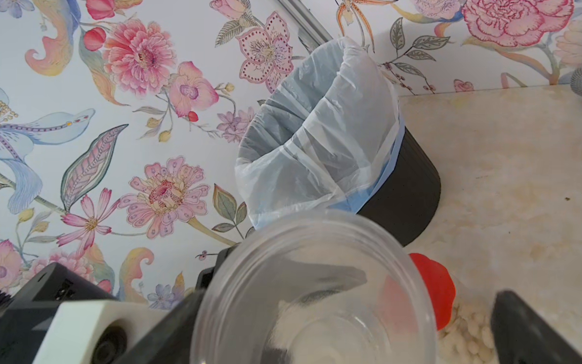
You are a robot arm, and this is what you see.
Ranking pixel (438, 161) and pixel (502, 68) by distance from the camera, which comes out farther? -> pixel (438, 161)
Find the depth of pixel (229, 219). Answer in cm. -> 78.4
Which of the two, pixel (178, 35) or pixel (542, 66), is further from the camera? -> pixel (178, 35)
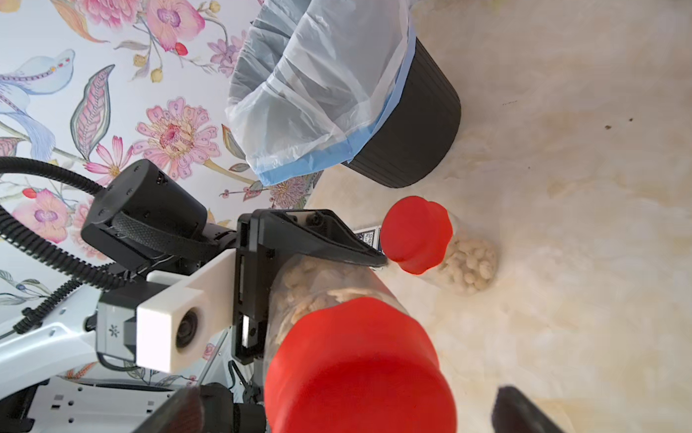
Ranking pixel (206, 287) and pixel (62, 141) by distance from the camera, which comes out farther? -> pixel (62, 141)
Find the depth of pixel (115, 193). Answer in cm. -> 24.9
Which of the two, pixel (158, 5) or pixel (358, 359), is further from the camera? -> pixel (158, 5)
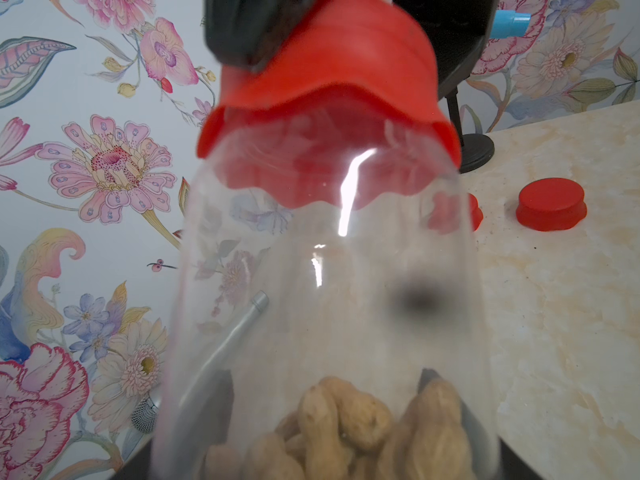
Ranking pixel (492, 133) and pixel (150, 321) by distance from the camera, which comes out farther? -> pixel (492, 133)
Find the depth of pixel (261, 407). Answer in cm. -> 20.5
Which of the two, pixel (493, 334) or pixel (44, 222), is further from the camera? -> pixel (44, 222)
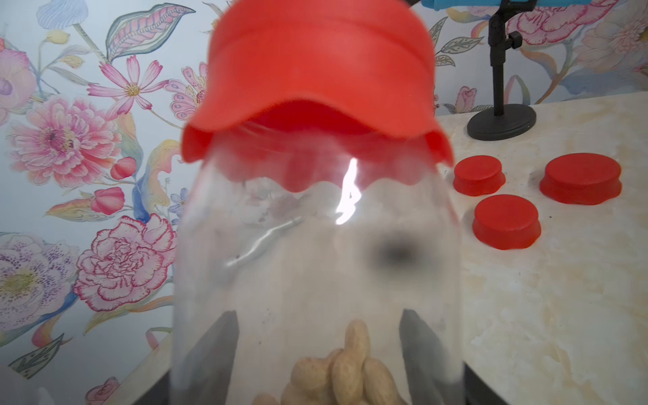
Ranking pixel (116, 39) and pixel (575, 46) by distance from the camera, which comes out farther? -> pixel (575, 46)
Find the depth of pixel (84, 97). Answer in cm. -> 33.4
Which of the two, pixel (535, 80) or pixel (557, 386), is further from the camera? -> pixel (535, 80)
